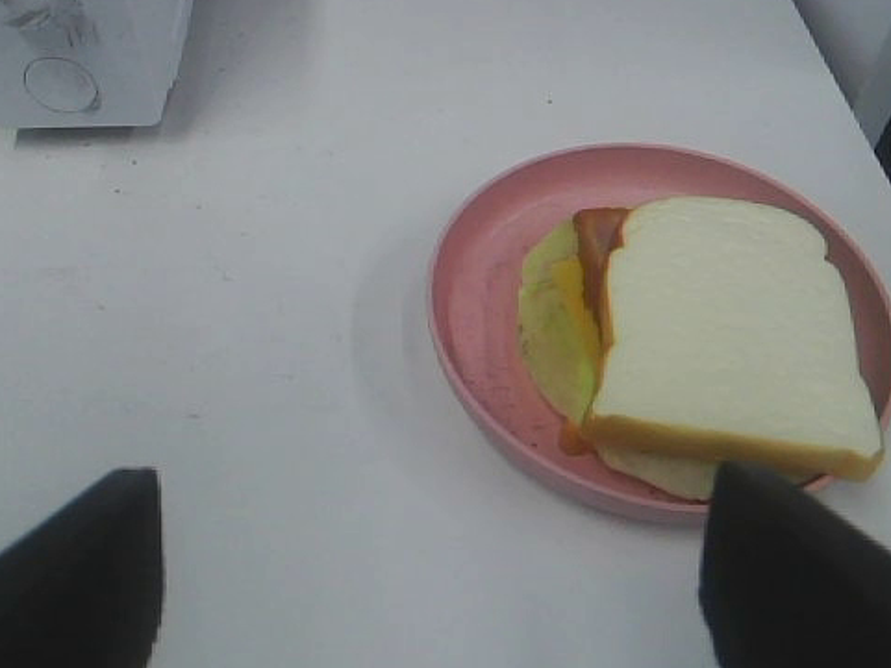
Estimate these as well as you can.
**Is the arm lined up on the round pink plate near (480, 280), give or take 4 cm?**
No.

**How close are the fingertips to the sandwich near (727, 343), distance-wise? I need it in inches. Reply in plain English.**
Straight-line range from the fingertips to the sandwich near (727, 343): 11.0 in.

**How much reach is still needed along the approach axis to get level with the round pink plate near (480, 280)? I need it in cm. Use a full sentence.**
Depth-wise, along the approach, the round pink plate near (480, 280) lies in front of the fingers by 32.1 cm.

